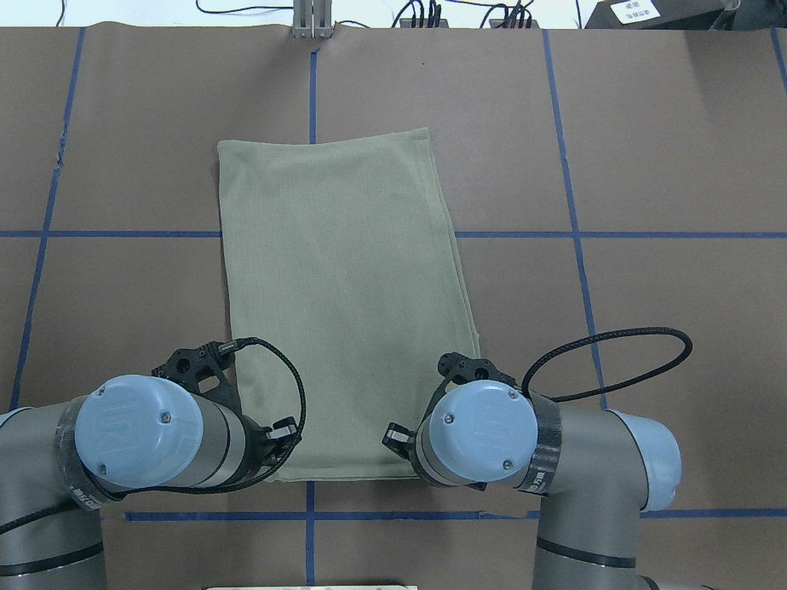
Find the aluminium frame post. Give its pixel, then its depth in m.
(312, 19), 0.991 m
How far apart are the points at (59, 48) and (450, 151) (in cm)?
68.9
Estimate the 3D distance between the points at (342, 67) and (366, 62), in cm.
4.3
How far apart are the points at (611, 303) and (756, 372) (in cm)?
21.0
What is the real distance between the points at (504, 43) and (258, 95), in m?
0.437
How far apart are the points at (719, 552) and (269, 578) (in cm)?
56.5
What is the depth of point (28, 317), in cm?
84.9
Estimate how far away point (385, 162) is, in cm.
94.1
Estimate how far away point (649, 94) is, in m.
0.992
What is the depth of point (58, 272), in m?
0.869
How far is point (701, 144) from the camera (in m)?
0.971
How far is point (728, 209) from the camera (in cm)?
92.5
